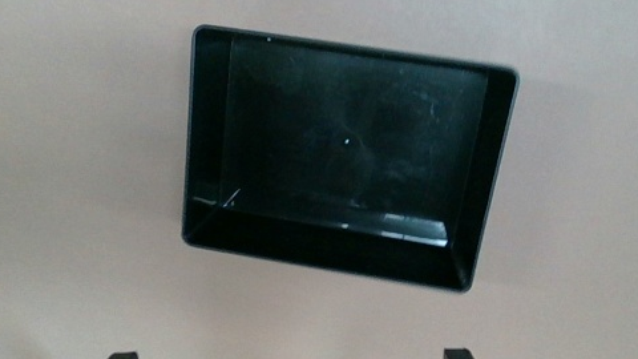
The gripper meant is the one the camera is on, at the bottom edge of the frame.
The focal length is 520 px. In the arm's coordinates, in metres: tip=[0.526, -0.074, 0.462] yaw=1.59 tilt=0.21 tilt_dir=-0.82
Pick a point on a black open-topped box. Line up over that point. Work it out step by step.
Black open-topped box: at (323, 250)
Where the gripper would land: (375, 121)
Error right in the picture ≈ -0.056 m
Error up in the picture ≈ -0.145 m
Picture right, in the arm's axes = (cos(yaw), sin(yaw)) = (cos(1.59), sin(1.59)) = (-0.019, 1.000)
Picture up, in the arm's axes = (-sin(yaw), cos(yaw)) = (-1.000, -0.019)
Move = error right · picture right + error up · picture up = -0.056 · (-0.019, 1.000) + (-0.145) · (-1.000, -0.019) = (0.146, -0.053) m
Target = tip + move = (0.526, -0.074) + (0.146, -0.053) = (0.672, -0.127) m
Distance to move = √(0.146² + (-0.053)²) = 0.155 m
Lined up before moving (within 0.02 m)? 0.155 ≥ 0.02, so no
